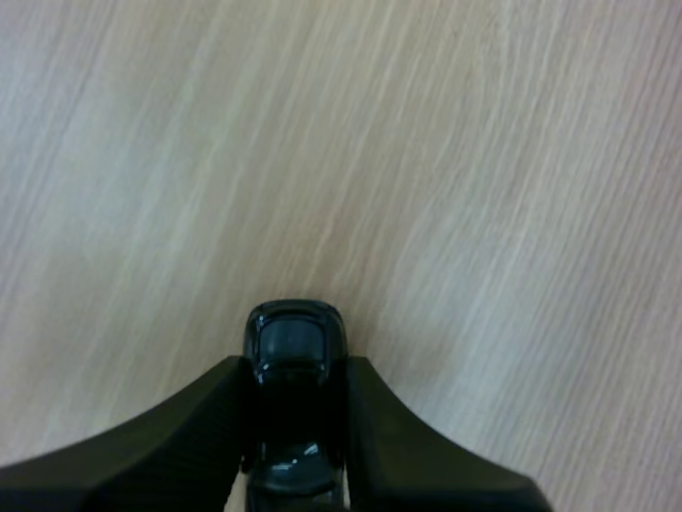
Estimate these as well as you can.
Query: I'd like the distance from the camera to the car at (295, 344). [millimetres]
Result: ~105 mm
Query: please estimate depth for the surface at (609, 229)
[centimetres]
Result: ~13.3 cm
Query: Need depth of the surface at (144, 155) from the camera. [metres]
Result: ~0.123 m
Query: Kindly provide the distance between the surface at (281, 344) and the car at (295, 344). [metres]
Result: ~0.004 m
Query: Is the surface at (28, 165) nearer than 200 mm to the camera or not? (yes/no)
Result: yes
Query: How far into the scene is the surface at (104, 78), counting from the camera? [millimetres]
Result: ~122 mm
